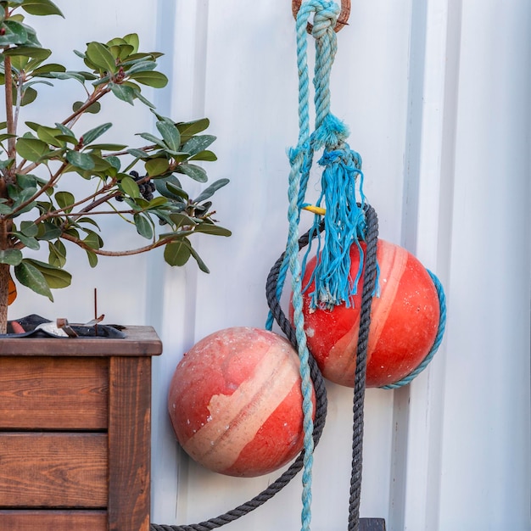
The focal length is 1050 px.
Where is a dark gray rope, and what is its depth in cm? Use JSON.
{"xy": [363, 366], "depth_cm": 145.9}
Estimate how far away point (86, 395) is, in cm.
125.6
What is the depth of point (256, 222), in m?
1.63
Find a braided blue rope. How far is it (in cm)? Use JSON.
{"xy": [435, 342], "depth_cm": 155.9}
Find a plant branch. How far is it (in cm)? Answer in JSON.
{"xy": [9, 116], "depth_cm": 136.8}
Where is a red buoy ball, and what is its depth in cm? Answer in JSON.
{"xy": [239, 401], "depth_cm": 141.9}
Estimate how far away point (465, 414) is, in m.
1.66
